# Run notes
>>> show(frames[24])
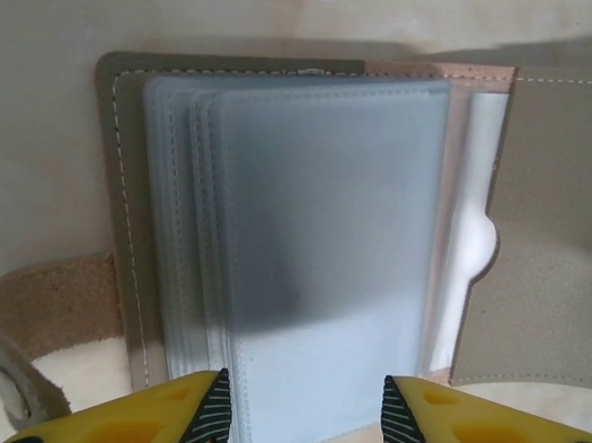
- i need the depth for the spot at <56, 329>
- 4.0 inches
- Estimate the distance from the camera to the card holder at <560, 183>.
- 5.0 inches
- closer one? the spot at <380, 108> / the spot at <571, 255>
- the spot at <380, 108>
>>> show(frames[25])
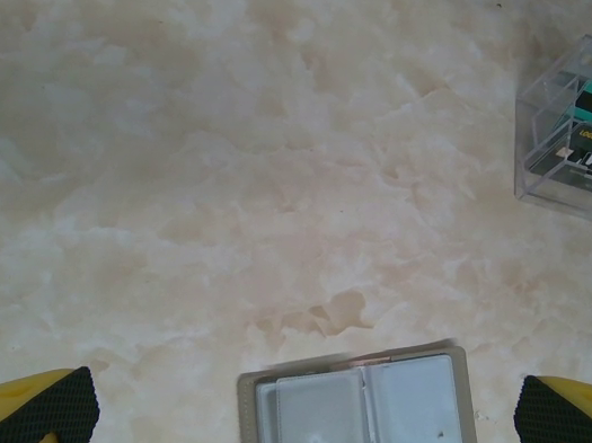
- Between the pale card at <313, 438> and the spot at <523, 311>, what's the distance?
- 7.6 inches
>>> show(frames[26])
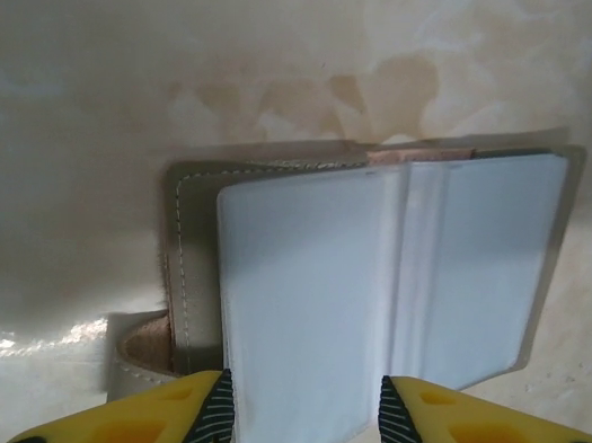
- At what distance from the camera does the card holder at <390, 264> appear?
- 5.5 inches
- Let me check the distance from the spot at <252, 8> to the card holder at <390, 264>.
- 3.3 inches
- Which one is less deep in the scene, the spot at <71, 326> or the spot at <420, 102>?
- the spot at <71, 326>
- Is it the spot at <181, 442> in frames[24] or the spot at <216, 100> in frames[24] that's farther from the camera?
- the spot at <216, 100> in frames[24]
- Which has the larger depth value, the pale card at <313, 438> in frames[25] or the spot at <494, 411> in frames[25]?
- the spot at <494, 411> in frames[25]
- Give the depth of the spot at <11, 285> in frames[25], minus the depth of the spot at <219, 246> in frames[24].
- 5.6 inches
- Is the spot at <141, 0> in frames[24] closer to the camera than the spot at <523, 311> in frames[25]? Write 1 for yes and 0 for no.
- 1
